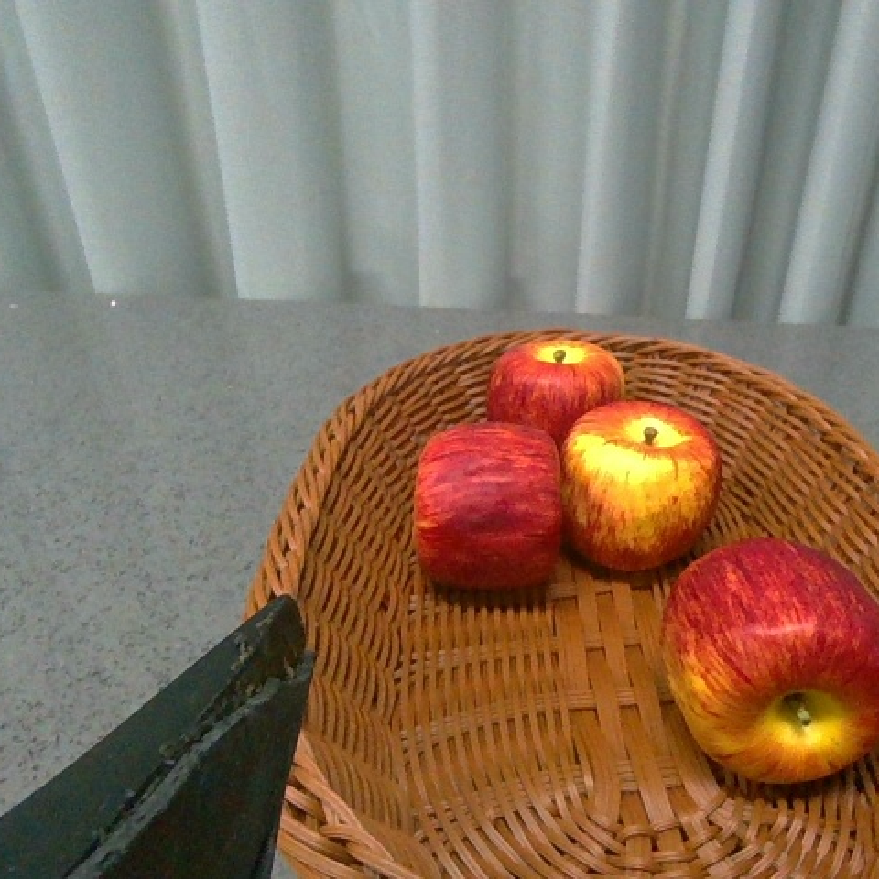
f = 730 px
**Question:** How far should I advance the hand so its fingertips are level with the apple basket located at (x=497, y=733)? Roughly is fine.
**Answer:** 90 millimetres

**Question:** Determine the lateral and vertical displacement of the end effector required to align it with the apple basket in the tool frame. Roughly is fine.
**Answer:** left: 20 millimetres, down: 139 millimetres

